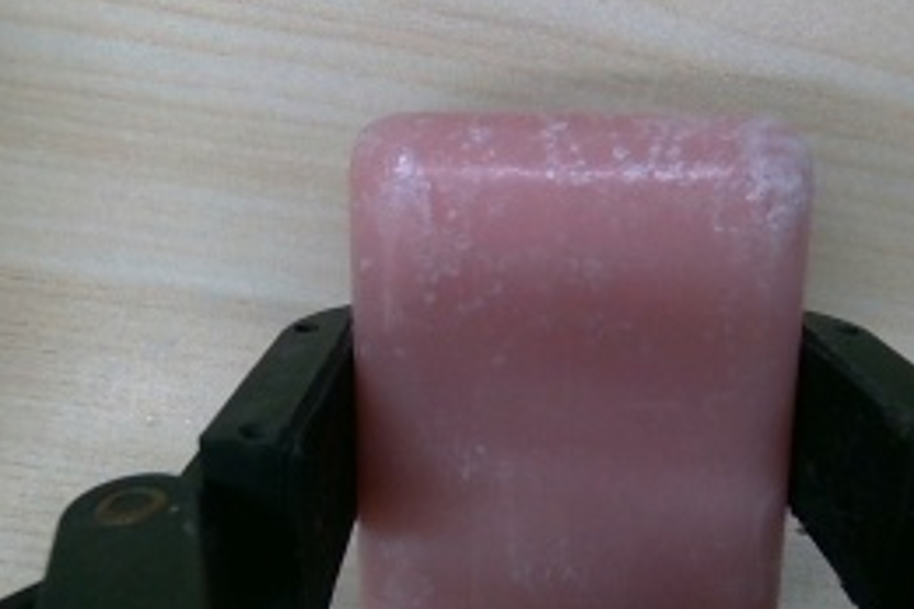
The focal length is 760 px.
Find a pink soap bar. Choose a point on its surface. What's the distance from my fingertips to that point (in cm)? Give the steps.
Where the fingertips would meet: at (563, 358), depth ≈ 11.2 cm
Pink soap bar: at (583, 243), depth ≈ 7.5 cm
Forward = object depth - fingertip depth = 7.5 - 11.2 = -3.7 cm
Right of the fingertips ≈ -0.1 cm
Down from the fingertips ≈ -1.4 cm
Straight-line distance = √(forward² + right² + down²) = √((-3.7)² + (-0.1)² + (-1.4)²) = 4.0 cm
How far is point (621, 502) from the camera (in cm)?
7.9
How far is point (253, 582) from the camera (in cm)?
7.2
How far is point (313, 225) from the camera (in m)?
0.11
